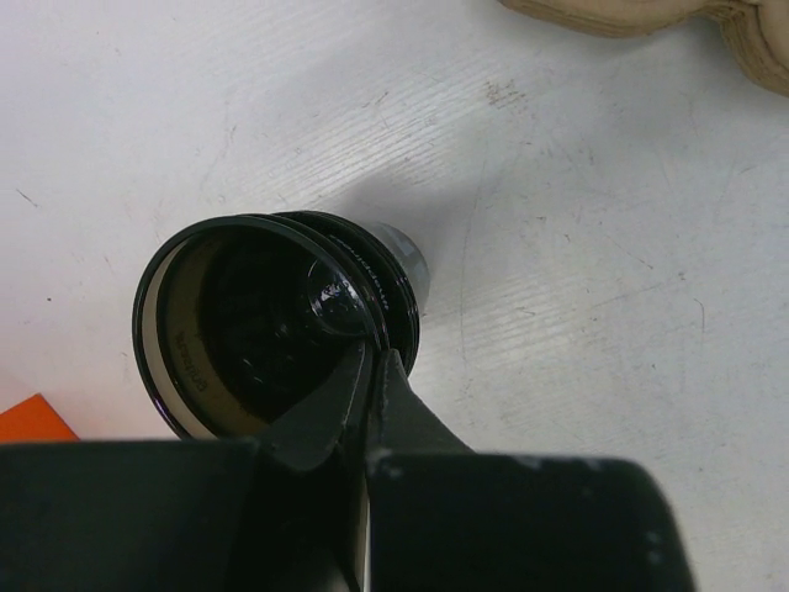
1. How far must I push the gripper forward so the fingertips line up with the brown pulp cup carrier @ [755, 25]? [meters] Round it. Answer in a sentence.
Along the gripper's pointing direction, the brown pulp cup carrier @ [755, 25] lies ahead of the fingertips by 0.11 metres.
2. Does the brown pulp cup carrier @ [755, 25] sit on the left-hand side of the gripper in this picture?
no
